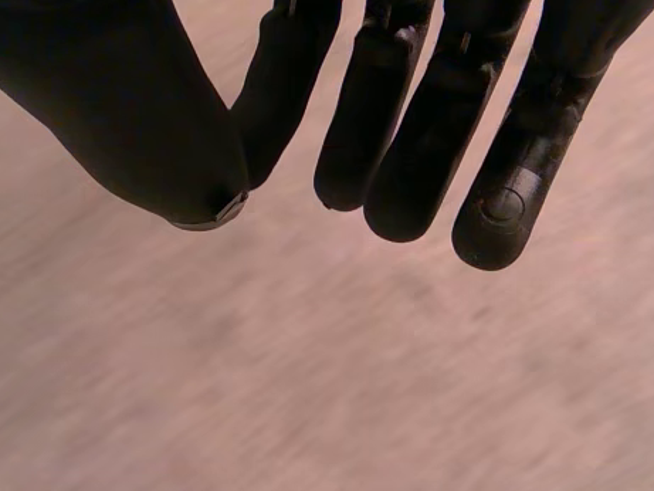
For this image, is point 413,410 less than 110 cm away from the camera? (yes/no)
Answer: yes
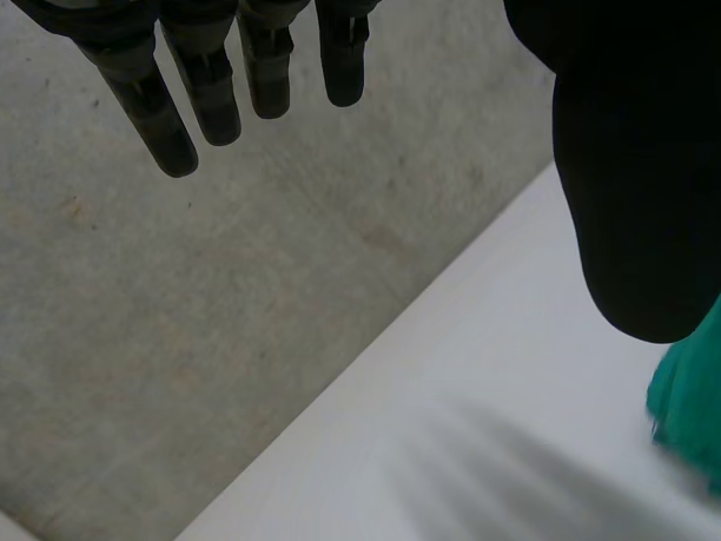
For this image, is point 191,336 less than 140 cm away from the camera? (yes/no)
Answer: yes
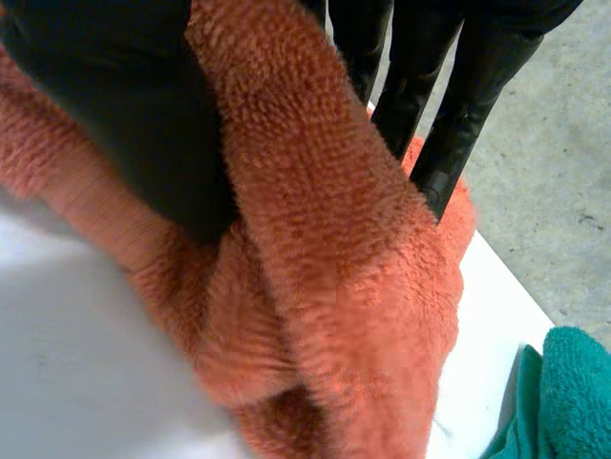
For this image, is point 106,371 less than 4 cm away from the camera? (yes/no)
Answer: no
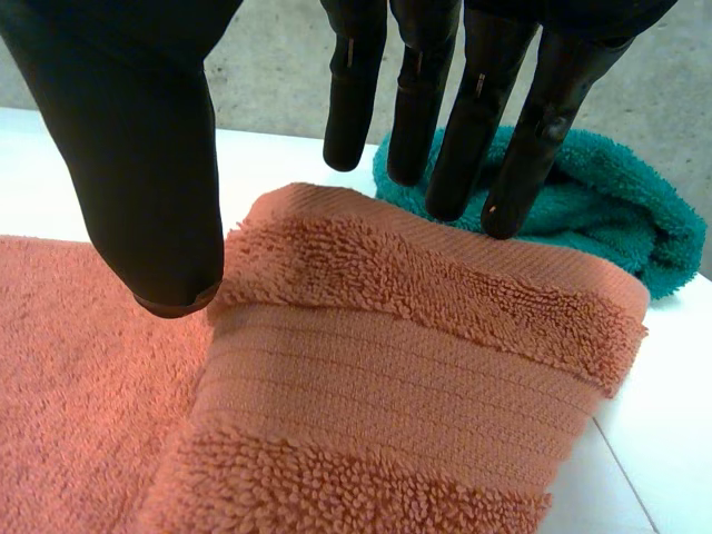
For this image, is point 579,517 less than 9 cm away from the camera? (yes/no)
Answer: no
